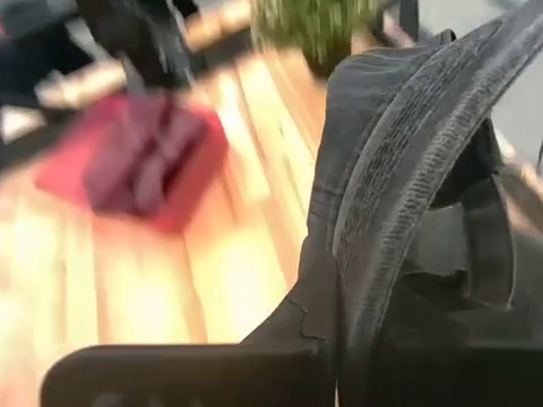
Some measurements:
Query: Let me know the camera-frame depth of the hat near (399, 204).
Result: 7.4 cm
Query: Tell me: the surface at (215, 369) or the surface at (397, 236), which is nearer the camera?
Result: the surface at (215, 369)
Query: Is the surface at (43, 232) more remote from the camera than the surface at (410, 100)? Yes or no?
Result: yes
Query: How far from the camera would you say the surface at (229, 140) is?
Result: 58.0 cm
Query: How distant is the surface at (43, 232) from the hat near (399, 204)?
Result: 66.4 cm
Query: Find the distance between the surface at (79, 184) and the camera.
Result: 59.6 cm
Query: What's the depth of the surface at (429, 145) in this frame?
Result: 7.3 cm
